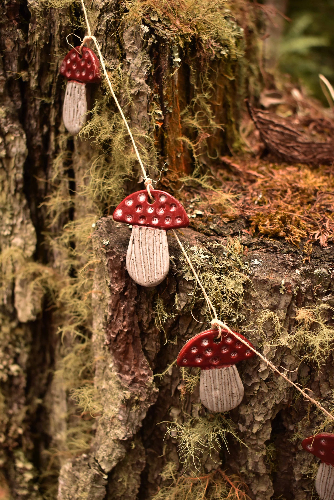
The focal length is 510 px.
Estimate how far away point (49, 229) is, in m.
0.55
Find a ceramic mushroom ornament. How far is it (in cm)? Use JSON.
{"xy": [149, 233], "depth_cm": 40.5}
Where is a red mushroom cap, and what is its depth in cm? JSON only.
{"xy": [213, 350], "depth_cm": 39.7}
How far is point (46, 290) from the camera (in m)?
0.56
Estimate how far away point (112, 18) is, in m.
0.43
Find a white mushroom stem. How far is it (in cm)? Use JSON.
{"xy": [148, 256], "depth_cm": 40.5}
